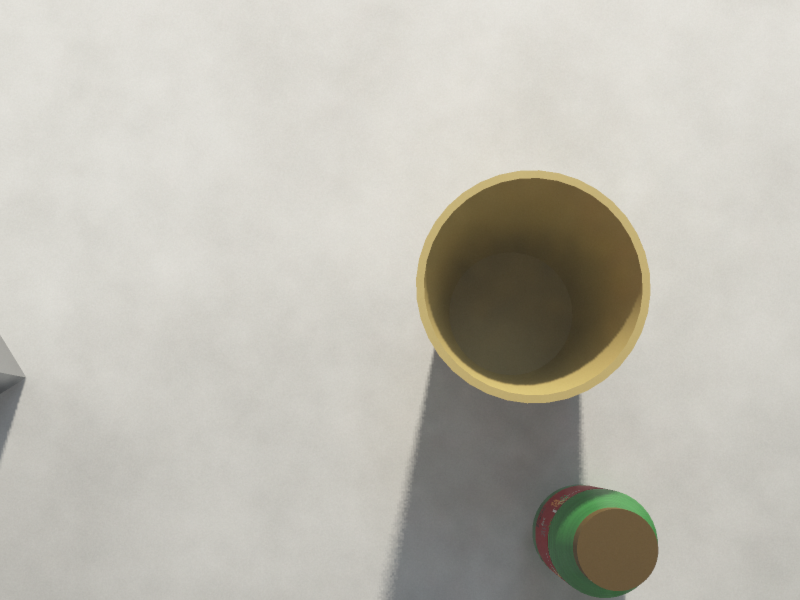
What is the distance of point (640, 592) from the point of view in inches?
25.21

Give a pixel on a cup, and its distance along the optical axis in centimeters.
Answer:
(533, 286), 65.1 centimeters

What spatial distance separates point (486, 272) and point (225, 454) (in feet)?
0.471

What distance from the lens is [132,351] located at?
0.652 m

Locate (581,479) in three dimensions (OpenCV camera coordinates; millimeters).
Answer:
(81, 81, 646)

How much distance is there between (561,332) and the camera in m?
0.648

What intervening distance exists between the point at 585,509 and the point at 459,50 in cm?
23.1

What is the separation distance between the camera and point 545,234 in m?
0.613

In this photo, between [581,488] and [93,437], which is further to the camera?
[93,437]

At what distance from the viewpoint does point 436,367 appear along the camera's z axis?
65.1cm

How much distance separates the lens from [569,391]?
1.756 ft

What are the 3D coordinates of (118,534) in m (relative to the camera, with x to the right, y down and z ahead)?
(-0.126, 0.105, 0.643)

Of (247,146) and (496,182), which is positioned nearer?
(496,182)

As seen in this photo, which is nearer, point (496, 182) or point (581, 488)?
point (496, 182)

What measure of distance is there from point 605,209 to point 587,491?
0.113 meters

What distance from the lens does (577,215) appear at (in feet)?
1.875

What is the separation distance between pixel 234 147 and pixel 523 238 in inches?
5.56

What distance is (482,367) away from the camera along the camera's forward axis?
0.647 meters
